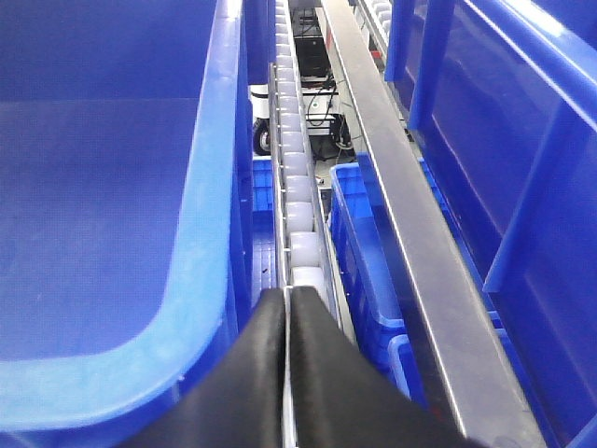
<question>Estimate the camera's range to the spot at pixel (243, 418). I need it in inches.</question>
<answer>Maybe 2.5 in.</answer>
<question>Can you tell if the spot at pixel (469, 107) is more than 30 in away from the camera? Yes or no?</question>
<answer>No.</answer>
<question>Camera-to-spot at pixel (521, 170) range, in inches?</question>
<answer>About 10.3 in from the camera.</answer>
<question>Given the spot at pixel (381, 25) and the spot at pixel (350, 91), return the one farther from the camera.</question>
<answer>The spot at pixel (381, 25) lies farther out.</answer>
